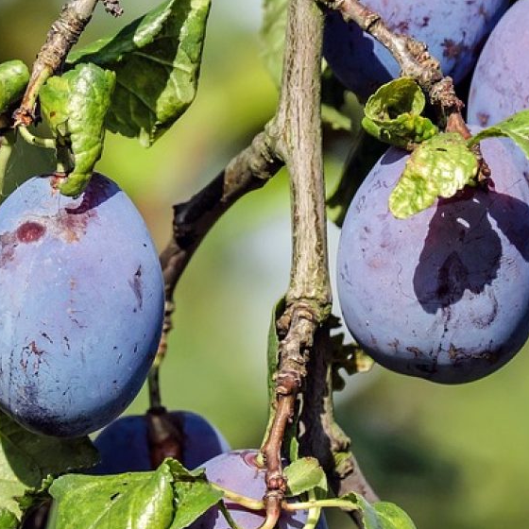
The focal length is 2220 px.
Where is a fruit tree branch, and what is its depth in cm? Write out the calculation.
Position in the image: (206, 217)
Edges: (153, 405), (272, 122)
Size in the image = √((272 - 153)² + (405 - 122)²) = 307 px
True size ≈ 6.4 cm
Distance = focal length × true size / size in the image = 2220 × 6.4 / 307 = 46.3 cm
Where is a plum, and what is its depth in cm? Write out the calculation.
Position in the image: (63, 306)
Edges: (58, 179), (58, 435)
Size in the image = 435 - 179 = 256 px
True size ≈ 4.8 cm
Distance = focal length × true size / size in the image = 2220 × 4.8 / 256 = 41.6 cm
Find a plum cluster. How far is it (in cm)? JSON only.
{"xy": [520, 59], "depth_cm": 46.0}
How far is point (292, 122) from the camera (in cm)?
42.5
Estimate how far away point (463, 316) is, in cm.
42.0
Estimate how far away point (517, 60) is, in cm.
46.0
